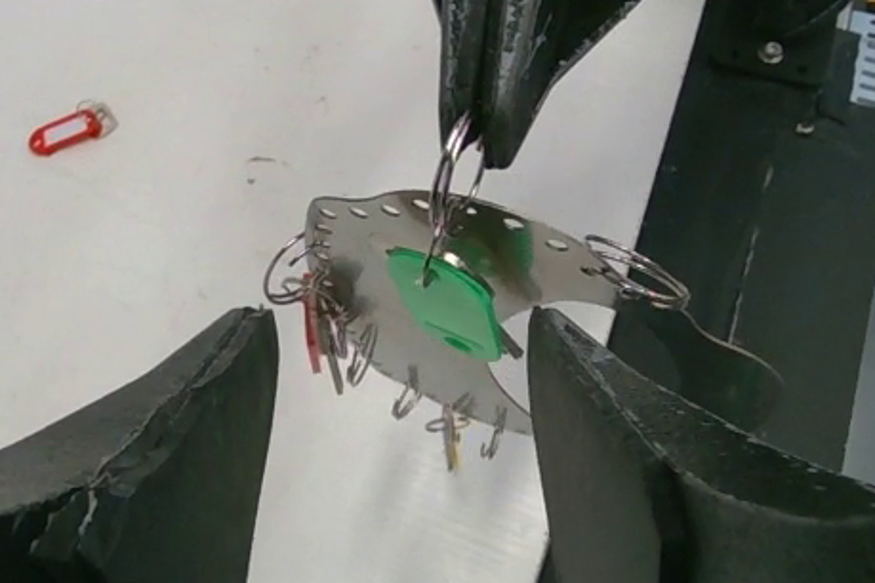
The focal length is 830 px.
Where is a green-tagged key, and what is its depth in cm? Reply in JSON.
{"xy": [448, 303], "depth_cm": 16.6}
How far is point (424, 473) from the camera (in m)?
0.432
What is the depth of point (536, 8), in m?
0.141
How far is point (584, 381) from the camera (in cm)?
10.4
